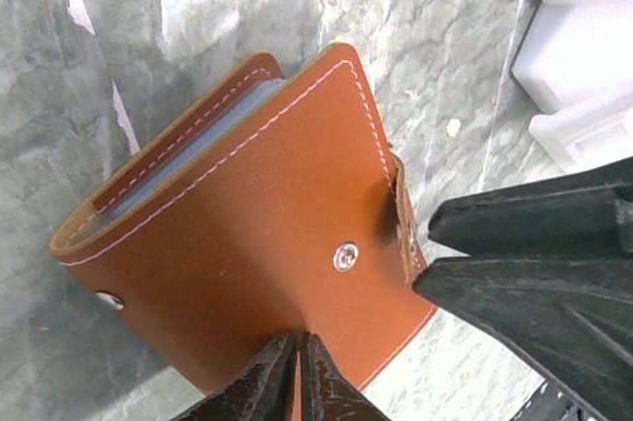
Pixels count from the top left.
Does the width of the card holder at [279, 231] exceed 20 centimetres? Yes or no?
no

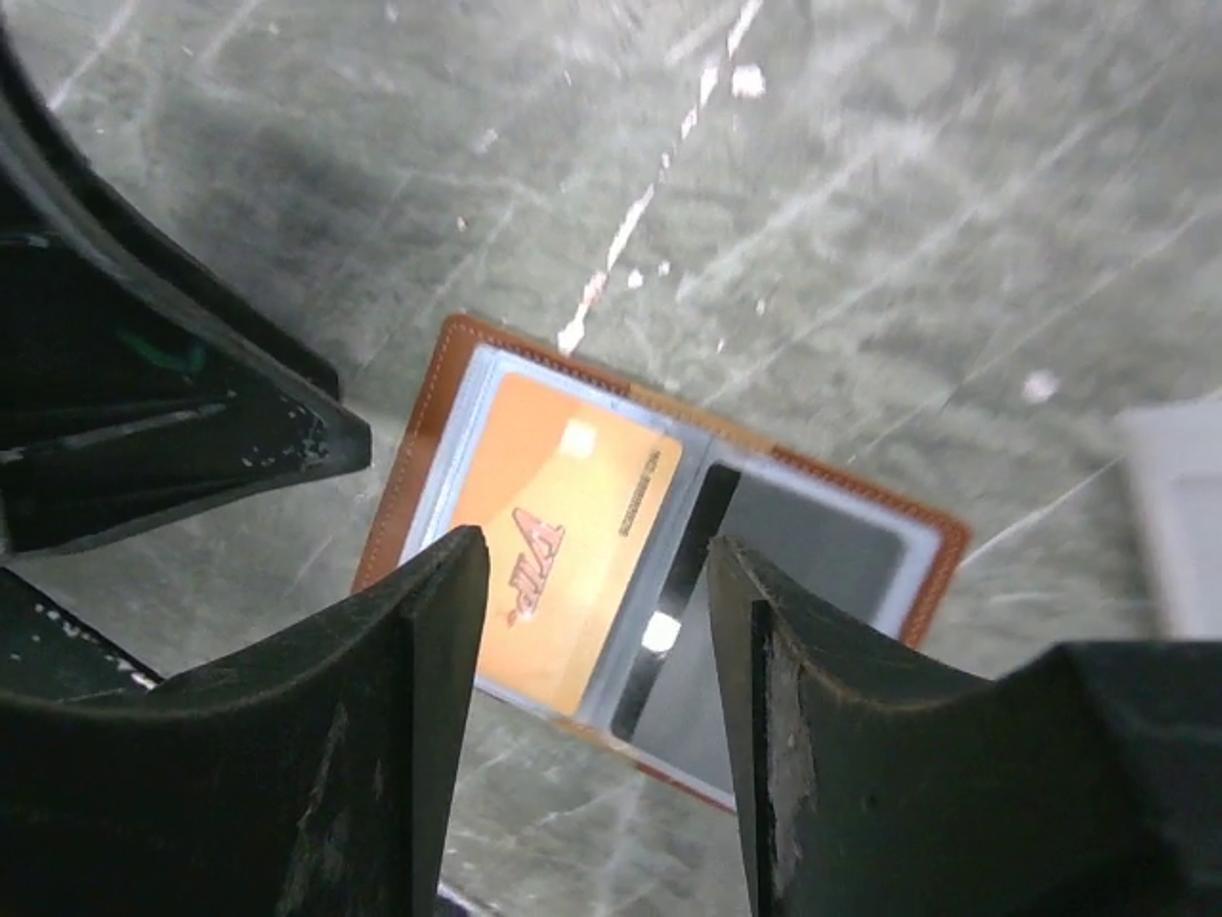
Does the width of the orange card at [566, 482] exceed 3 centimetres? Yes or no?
yes

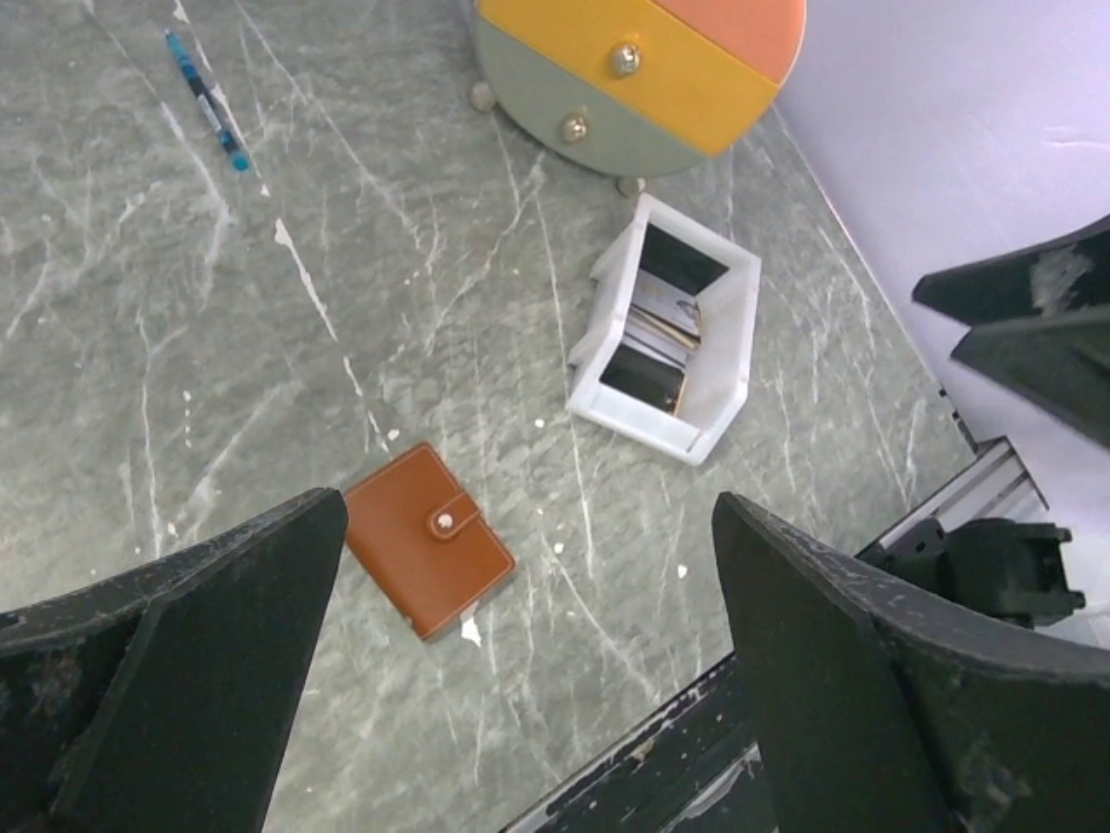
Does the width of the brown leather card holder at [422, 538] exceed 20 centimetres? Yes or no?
no

